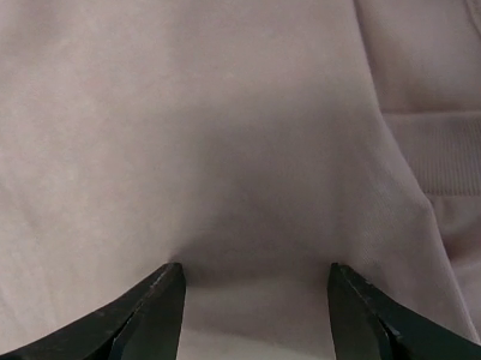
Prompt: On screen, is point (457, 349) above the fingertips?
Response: No.

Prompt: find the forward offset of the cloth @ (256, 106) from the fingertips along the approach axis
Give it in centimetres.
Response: The forward distance from the fingertips along the gripper's pointing direction to the cloth @ (256, 106) is 2.4 centimetres.

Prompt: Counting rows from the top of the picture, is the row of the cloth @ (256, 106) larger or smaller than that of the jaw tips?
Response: The row number is smaller for the cloth @ (256, 106).

